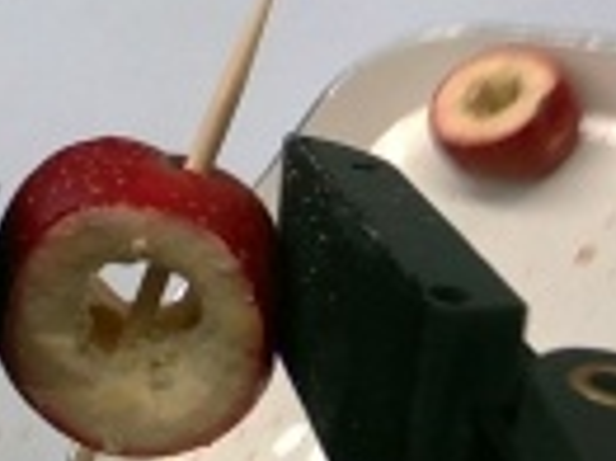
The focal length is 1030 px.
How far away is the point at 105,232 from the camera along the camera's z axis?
83mm

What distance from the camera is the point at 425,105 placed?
26.7 cm

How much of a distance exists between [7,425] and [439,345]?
8.56 inches

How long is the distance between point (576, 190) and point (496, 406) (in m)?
0.162

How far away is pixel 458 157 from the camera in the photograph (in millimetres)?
234

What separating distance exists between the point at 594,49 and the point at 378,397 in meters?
0.168

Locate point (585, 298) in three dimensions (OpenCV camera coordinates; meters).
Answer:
(0.051, 0.013, 0.217)

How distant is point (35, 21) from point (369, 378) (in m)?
0.349

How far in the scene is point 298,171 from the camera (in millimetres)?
98

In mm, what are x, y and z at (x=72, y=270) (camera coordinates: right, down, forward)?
(-19, 3, 84)

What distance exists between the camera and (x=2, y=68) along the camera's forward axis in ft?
1.268

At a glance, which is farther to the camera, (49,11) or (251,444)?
(49,11)

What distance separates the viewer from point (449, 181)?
0.250 m

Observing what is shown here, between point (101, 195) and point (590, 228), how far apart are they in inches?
6.29

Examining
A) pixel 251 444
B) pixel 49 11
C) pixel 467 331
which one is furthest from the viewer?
pixel 49 11

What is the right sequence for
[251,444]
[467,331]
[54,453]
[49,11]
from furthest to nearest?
[49,11] → [54,453] → [251,444] → [467,331]

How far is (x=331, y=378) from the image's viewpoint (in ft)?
0.293

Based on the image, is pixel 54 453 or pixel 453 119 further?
pixel 54 453

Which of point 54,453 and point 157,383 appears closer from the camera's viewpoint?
point 157,383

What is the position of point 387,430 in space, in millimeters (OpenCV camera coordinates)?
(5, 15, 80)

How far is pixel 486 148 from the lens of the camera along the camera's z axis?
0.228 metres

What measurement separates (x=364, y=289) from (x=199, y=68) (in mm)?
251

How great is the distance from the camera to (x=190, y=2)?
353mm
